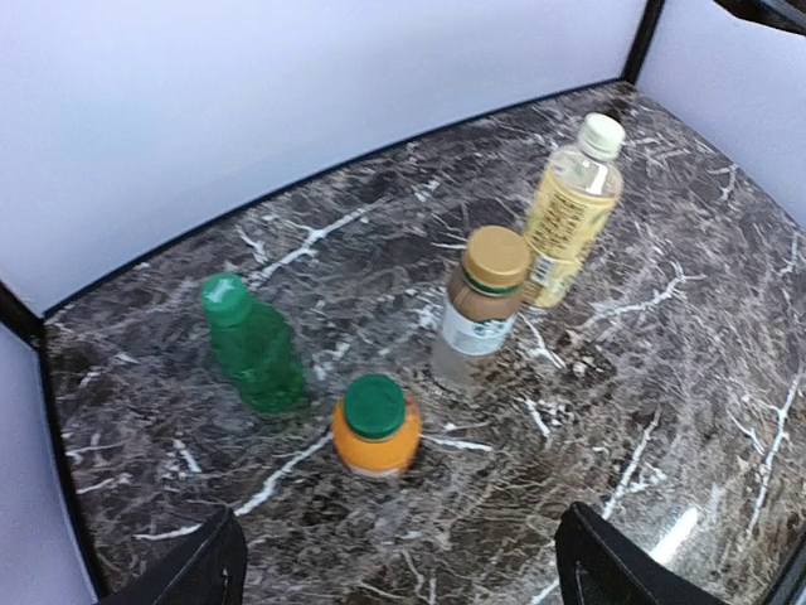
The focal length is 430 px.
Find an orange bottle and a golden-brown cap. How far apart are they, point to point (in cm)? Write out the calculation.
Orange bottle: pixel (375, 422), depth ≈ 25.1 cm
Golden-brown cap: pixel (496, 255), depth ≈ 25.1 cm
Difference in the image plane ≈ 12.3 cm
Depth difference = 25.1 - 25.1 = 0.0 cm
Total distance = sqrt(difference in the image plane^2 + depth difference^2) = sqrt(12.3^2 + 0.0^2) = 12.3 cm
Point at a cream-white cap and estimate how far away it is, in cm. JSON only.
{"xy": [600, 139], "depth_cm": 26.4}
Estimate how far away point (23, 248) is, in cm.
37.1
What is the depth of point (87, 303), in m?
0.430
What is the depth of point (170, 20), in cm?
31.2
